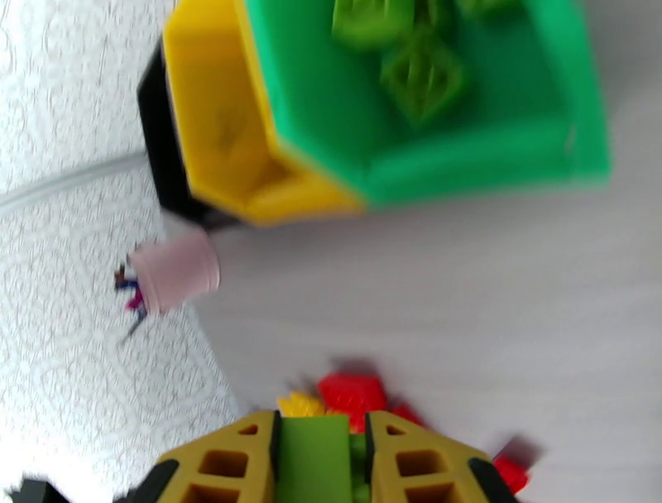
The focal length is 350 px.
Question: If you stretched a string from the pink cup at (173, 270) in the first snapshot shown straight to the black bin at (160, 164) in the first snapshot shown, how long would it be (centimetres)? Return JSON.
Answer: {"result_cm": 15.6}

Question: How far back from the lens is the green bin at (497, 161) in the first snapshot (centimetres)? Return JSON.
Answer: {"result_cm": 11.2}

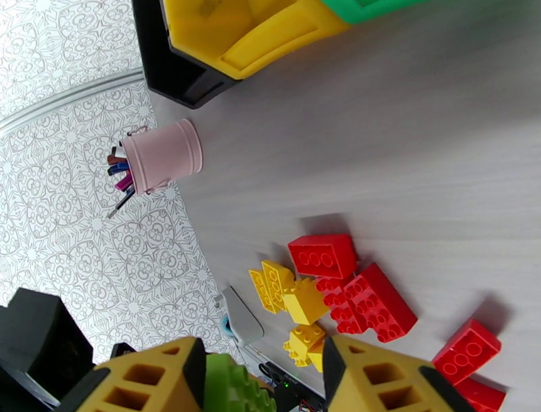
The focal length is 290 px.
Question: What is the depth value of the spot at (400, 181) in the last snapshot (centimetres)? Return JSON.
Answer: {"result_cm": 16.9}

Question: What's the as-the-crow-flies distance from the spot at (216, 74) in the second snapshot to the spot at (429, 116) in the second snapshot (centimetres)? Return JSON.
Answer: {"result_cm": 17.1}

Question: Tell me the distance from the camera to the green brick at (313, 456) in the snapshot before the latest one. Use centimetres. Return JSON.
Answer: {"result_cm": 7.4}

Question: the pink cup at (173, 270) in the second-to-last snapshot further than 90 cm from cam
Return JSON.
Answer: {"result": false}

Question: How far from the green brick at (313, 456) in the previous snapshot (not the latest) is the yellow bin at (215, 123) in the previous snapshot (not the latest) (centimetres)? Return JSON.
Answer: {"result_cm": 23.1}

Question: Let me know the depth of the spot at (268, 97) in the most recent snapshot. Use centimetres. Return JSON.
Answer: {"result_cm": 24.8}

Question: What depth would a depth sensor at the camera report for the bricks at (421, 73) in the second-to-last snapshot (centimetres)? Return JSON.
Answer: {"result_cm": 13.5}

